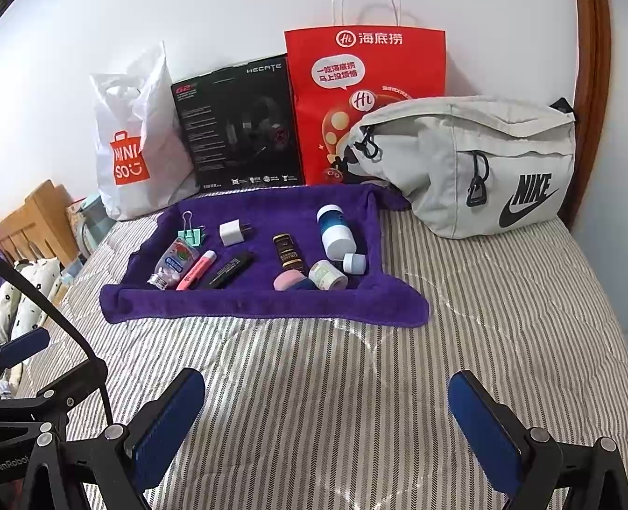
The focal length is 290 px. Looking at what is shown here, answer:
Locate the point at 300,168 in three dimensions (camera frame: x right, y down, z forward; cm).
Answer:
(-2.4, -15.1, 48.6)

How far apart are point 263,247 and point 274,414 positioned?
0.728 feet

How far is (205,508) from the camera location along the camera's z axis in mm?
151

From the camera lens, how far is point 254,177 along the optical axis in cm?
50.8

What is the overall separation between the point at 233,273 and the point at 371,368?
0.20 metres

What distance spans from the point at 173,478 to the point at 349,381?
7.37 inches

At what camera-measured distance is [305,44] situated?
324mm

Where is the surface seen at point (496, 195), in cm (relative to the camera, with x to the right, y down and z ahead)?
(22.1, -8.0, 29.7)

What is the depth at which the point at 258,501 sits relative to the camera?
15.7 centimetres

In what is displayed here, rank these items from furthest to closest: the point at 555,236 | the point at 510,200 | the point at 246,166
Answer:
the point at 246,166, the point at 555,236, the point at 510,200

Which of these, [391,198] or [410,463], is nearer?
[410,463]

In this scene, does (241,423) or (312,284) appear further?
(312,284)

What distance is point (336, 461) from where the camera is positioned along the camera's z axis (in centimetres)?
17.9

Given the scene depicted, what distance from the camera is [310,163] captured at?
0.46 m

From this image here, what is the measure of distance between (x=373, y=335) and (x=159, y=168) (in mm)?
460

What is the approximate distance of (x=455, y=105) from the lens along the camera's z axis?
26.1 cm

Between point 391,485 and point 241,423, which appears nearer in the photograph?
point 391,485

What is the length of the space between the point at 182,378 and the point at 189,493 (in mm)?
173

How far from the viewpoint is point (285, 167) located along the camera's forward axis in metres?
0.49

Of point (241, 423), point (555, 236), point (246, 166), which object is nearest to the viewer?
point (241, 423)

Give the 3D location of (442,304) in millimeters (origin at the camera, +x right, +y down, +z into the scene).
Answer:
(137, 50, 281)

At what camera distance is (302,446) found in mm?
191

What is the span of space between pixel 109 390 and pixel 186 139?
428mm
